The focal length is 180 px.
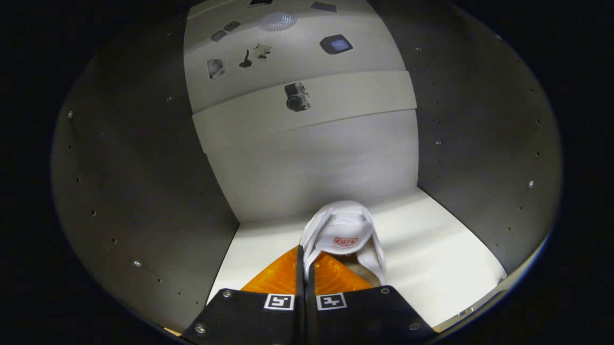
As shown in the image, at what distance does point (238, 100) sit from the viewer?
21.3cm

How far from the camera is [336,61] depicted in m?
0.20

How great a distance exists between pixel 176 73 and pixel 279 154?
225mm

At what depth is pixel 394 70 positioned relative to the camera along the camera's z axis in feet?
0.65

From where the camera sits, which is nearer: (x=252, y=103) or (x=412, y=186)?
(x=252, y=103)

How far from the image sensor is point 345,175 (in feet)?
0.86

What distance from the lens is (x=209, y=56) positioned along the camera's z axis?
0.18 meters

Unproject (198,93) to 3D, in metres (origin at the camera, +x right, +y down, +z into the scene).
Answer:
(-0.164, -0.138, 0.204)

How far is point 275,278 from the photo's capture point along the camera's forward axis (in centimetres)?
8.6

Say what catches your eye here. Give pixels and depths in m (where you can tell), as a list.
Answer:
- open shoe cabinet (133, 188)
- white shoe (344, 237)
- pale wall (302, 53): 0.192 m

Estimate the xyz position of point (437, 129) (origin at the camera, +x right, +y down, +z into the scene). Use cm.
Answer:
(17.7, -6.8, 18.6)

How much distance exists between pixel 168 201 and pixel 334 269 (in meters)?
0.18

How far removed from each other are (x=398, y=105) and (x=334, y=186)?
17.4cm

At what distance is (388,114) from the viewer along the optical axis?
8.86 inches

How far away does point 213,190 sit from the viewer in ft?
0.79

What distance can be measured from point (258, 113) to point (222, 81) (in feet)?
0.28

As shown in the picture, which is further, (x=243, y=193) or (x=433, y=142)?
(x=243, y=193)

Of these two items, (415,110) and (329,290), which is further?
(415,110)
